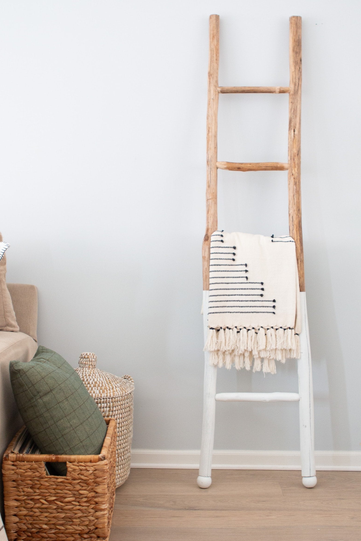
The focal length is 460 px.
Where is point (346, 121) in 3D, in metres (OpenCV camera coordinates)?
(0.61, -0.55, 1.67)

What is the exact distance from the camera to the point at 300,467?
1696mm

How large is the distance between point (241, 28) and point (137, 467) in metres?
1.65

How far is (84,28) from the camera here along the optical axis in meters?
1.66

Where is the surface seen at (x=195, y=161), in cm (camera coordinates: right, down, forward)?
(6, -40, 168)

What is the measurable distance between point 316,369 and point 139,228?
2.77 feet

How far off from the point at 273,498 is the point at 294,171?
1.09m

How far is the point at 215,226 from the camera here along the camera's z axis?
5.24 ft

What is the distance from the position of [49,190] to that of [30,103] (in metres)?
0.32

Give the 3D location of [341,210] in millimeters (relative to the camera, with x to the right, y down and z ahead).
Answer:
(595, -222, 1686)

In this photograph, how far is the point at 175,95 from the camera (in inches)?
65.6

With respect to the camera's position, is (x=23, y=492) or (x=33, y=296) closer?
(x=23, y=492)

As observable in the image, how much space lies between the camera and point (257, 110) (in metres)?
1.67

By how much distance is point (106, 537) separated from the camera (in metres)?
1.17

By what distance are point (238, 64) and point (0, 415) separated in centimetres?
139

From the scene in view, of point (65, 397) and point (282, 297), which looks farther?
point (282, 297)

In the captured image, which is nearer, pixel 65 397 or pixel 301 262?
pixel 65 397

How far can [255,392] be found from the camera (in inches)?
67.3

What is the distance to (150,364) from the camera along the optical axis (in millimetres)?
1716

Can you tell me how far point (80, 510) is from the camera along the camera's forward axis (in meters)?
1.14

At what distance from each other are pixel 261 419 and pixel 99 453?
726mm
